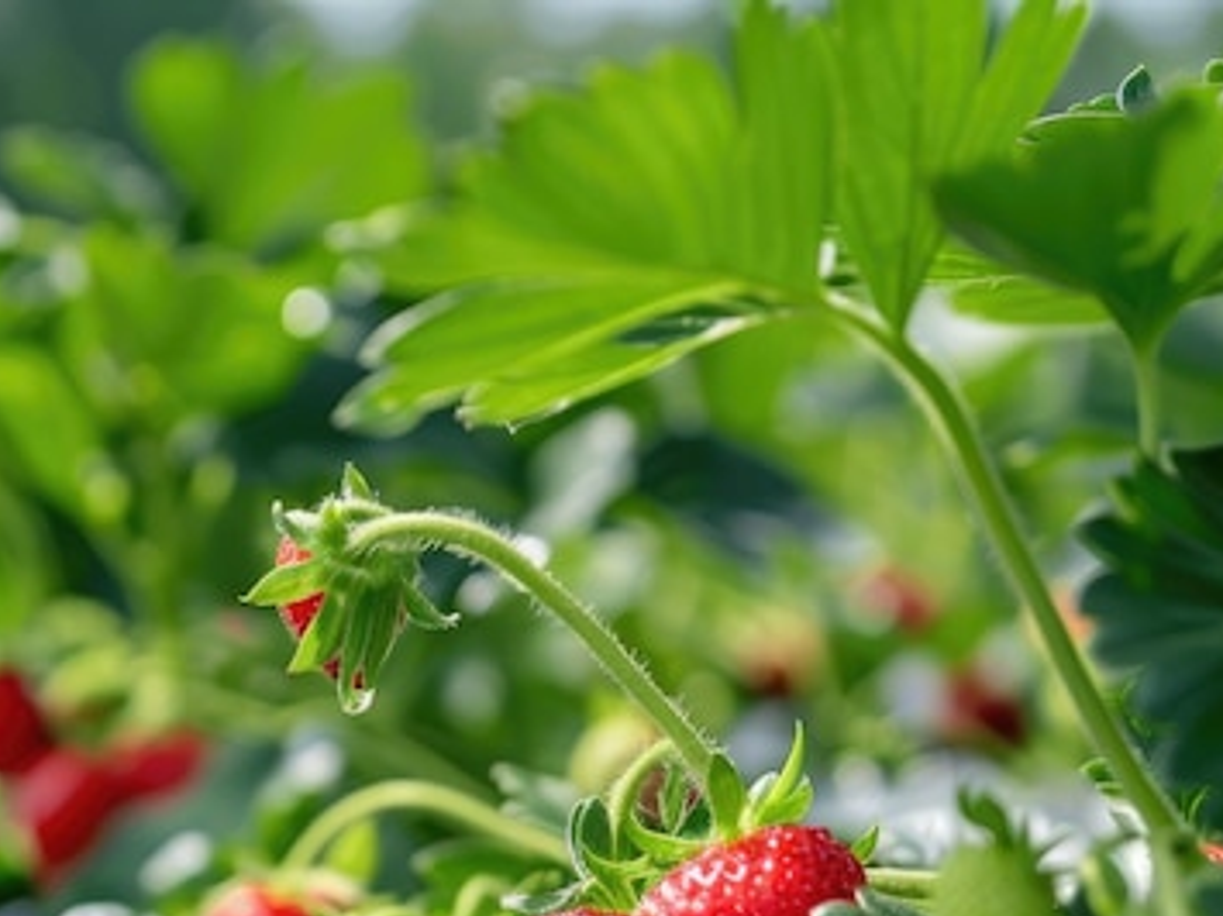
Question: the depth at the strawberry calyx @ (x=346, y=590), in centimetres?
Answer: It's about 58.7 cm away.

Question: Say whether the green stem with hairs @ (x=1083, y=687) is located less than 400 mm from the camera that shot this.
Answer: No.

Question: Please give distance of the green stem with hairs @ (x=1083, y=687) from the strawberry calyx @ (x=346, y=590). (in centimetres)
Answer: About 10.8 cm, straight-line.

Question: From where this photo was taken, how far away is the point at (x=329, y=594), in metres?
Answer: Its depth is about 0.586 m.

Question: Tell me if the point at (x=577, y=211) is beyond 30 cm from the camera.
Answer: Yes.

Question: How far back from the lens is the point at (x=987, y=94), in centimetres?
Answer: 55.2 cm, roughly.

